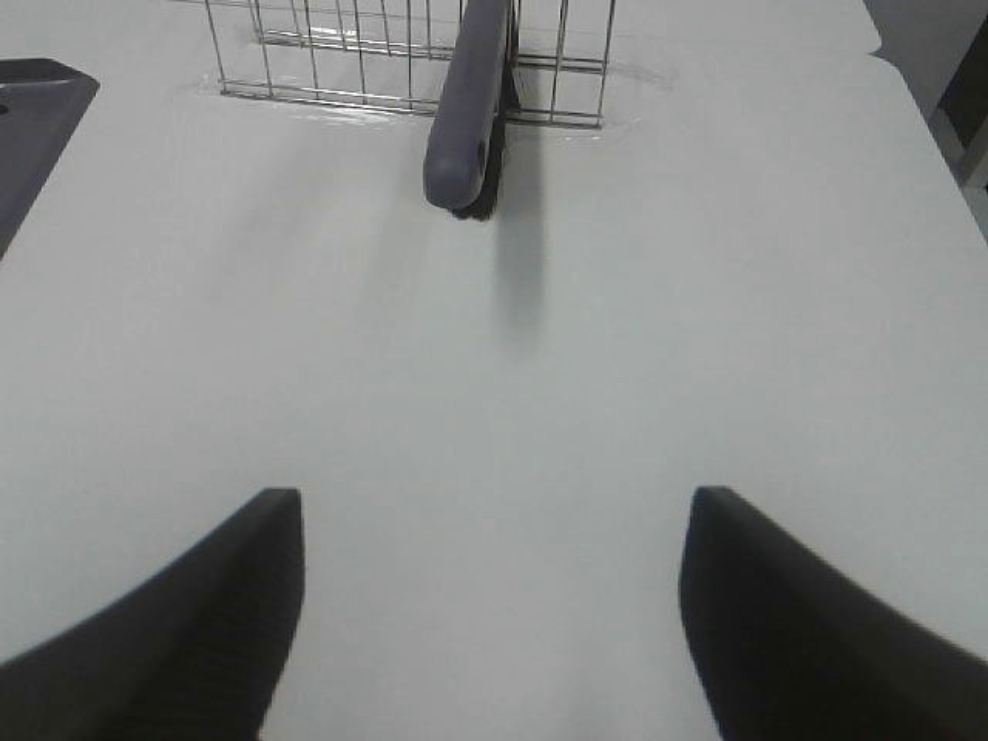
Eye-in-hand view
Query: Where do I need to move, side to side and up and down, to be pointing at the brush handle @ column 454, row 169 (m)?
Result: left by 0.01; up by 0.02
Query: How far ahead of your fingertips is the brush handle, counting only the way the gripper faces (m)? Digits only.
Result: 0.25
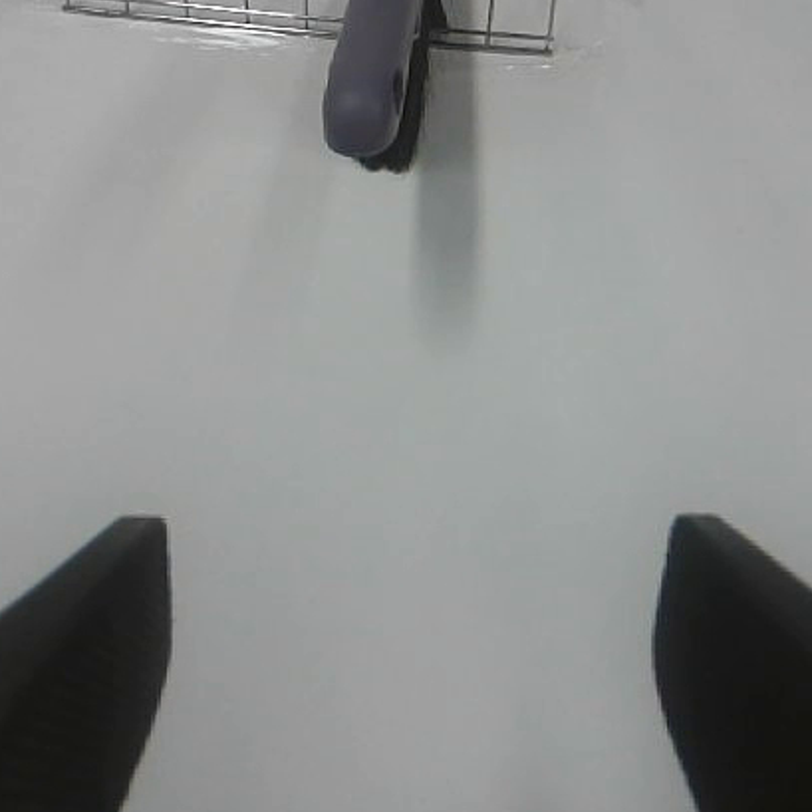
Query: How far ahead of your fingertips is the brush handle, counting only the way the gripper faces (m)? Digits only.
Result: 0.25
